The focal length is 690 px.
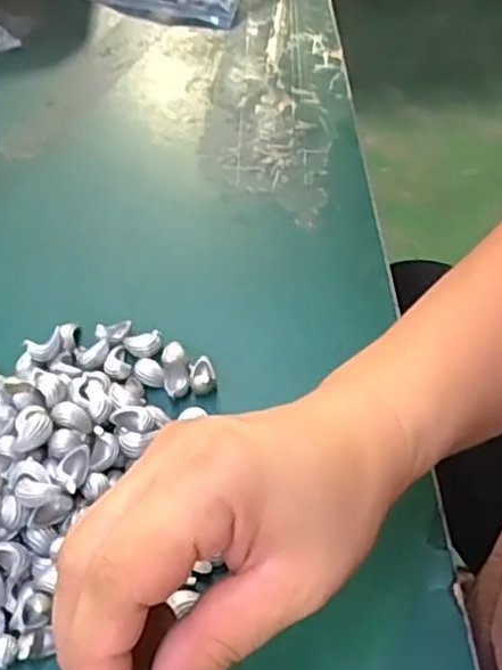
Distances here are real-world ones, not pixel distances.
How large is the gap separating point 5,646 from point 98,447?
86 mm

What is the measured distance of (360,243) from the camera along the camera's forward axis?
39.3 cm

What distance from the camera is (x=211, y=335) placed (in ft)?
1.209

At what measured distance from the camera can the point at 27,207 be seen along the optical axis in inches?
17.30

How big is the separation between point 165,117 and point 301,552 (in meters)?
0.353

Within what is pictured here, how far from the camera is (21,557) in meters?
0.293

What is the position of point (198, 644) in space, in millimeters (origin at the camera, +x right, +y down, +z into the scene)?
(-15, 87, 197)

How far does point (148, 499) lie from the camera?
190 mm

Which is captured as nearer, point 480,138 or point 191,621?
point 191,621

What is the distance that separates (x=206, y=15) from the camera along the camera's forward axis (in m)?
0.529

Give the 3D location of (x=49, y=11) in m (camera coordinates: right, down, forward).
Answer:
(-0.163, -0.261, 0.558)

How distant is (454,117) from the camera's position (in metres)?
1.483

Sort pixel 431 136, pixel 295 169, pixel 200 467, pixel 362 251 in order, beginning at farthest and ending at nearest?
pixel 431 136 → pixel 295 169 → pixel 362 251 → pixel 200 467

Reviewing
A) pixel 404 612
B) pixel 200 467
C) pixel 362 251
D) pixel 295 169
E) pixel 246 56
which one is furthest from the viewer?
pixel 246 56

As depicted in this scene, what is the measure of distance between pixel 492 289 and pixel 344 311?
110 mm

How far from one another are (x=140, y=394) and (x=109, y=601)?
0.537 feet

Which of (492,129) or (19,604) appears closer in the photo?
(19,604)

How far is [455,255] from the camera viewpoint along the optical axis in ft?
4.444

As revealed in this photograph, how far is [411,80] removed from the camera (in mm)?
1612

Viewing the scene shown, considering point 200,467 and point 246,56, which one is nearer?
point 200,467

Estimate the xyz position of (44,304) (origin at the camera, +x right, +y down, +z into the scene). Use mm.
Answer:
(-117, -17, 394)

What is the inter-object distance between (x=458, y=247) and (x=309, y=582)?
4.098 feet

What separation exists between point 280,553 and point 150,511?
4.0 centimetres
